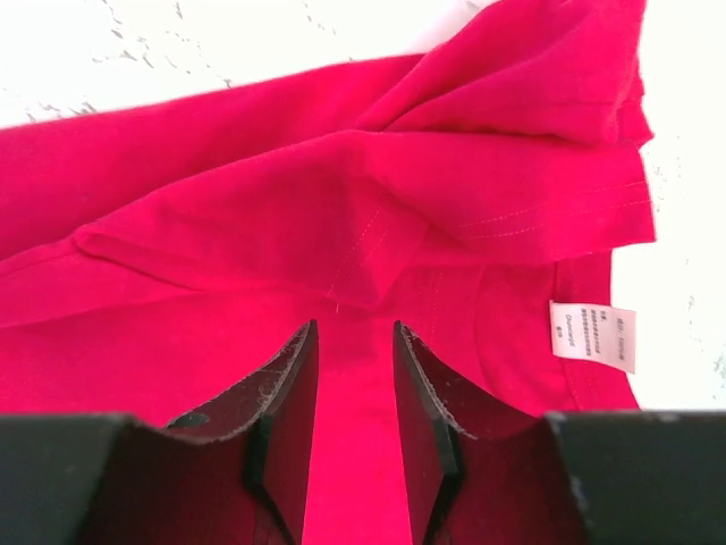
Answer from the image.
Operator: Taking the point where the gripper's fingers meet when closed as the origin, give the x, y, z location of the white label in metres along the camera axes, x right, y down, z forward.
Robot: (0.097, 0.004, 0.034)
